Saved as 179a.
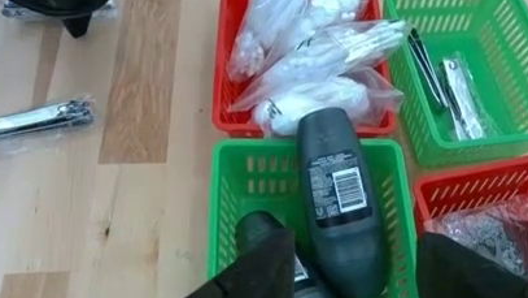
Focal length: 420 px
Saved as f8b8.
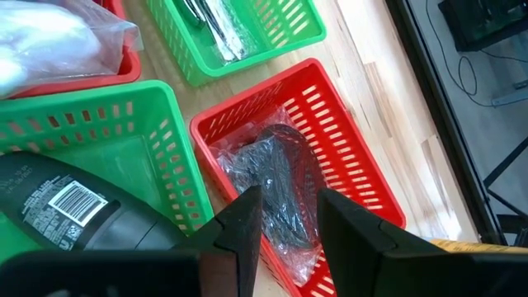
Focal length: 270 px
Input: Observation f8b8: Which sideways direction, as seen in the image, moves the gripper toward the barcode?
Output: left
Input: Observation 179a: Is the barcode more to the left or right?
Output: right
